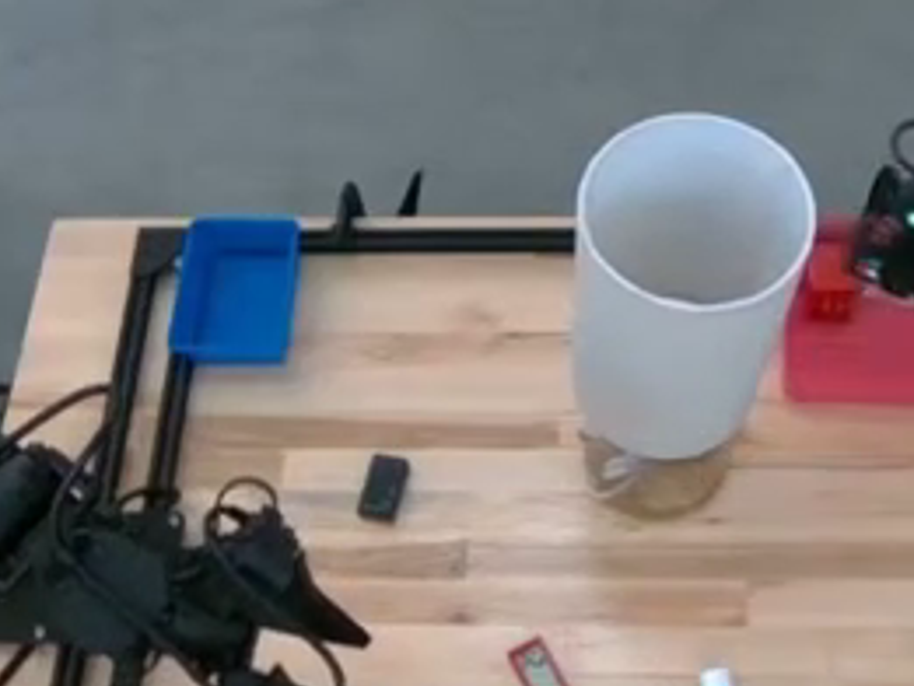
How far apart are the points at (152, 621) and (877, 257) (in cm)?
63.7
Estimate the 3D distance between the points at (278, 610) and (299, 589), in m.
0.025
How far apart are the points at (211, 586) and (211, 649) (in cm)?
4.6
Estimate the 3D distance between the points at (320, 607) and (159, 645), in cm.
11.4
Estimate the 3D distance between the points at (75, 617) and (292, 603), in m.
0.188
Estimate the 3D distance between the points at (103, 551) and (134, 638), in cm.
10.3
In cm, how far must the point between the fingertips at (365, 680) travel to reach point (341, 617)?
4.8
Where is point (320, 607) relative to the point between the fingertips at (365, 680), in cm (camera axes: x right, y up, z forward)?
-3.5, 4.6, 1.6
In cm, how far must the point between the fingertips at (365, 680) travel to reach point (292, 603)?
7.4
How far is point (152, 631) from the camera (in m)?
0.683
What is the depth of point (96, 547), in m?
0.607
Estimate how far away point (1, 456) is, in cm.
66.5
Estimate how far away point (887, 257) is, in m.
0.959
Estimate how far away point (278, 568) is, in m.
0.675
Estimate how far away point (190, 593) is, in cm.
68.6
